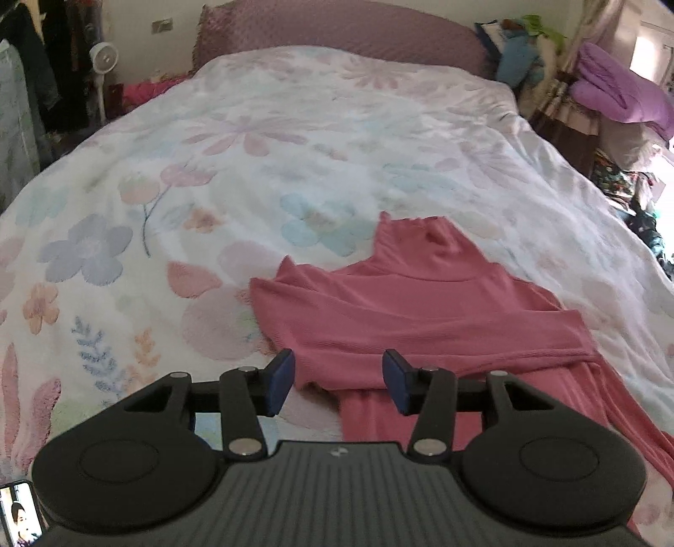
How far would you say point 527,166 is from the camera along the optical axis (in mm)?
860

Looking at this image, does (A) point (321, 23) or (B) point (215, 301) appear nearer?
(B) point (215, 301)

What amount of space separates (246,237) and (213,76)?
1320mm

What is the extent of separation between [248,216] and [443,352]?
0.35 metres

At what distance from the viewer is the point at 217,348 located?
307mm

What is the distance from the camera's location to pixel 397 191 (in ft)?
2.00

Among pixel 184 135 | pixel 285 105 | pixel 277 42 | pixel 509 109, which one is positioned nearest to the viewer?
pixel 184 135

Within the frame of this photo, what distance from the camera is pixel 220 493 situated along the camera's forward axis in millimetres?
45

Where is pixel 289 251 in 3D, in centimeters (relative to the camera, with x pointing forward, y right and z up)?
(43.8, -6.7, 4.0)

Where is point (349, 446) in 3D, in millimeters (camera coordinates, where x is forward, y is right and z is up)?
(62, 3, -36)

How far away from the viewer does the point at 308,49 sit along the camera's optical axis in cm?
134.7

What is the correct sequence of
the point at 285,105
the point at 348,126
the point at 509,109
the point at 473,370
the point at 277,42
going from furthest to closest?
the point at 277,42
the point at 509,109
the point at 285,105
the point at 348,126
the point at 473,370

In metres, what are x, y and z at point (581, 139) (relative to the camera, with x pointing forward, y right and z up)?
(1.240, 1.388, 0.800)

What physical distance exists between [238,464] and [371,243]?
1.463 ft

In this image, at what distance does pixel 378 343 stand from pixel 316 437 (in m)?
0.11

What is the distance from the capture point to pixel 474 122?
3.532 ft

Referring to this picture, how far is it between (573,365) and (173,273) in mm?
547

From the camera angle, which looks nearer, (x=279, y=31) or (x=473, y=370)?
(x=473, y=370)

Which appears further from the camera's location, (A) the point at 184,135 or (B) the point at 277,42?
(B) the point at 277,42

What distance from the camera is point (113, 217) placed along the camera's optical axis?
1.437 ft

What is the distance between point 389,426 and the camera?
261 mm

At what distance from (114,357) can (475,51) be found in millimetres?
2177

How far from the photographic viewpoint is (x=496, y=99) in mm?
1257
